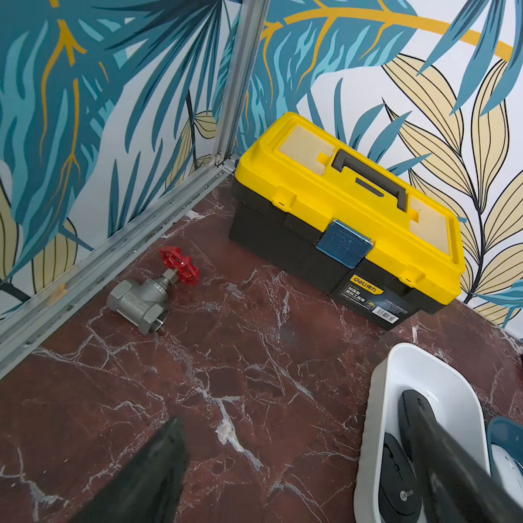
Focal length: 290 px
1. what is distance of the red handwheel to the camera
A) 20.5cm
B) 39.5cm
B
2. Based on this photo, what's the distance between the toolbox at pixel (330, 216) and the black mouse at pixel (399, 496)?
A) 122.5cm
B) 33.4cm
C) 63.9cm
B
3. What is the true length of the toolbox, not its size in pixels?
A) 34.5cm
B) 56.4cm
A
4. Looking at the picture, what's the actual width of the toolbox?
A) 40.8cm
B) 6.0cm
C) 11.4cm
D) 21.6cm
D
5. How far back from the lens is the black mouse at pixel (399, 496)?
A) 35.2cm
B) 20.8cm
C) 12.3cm
A
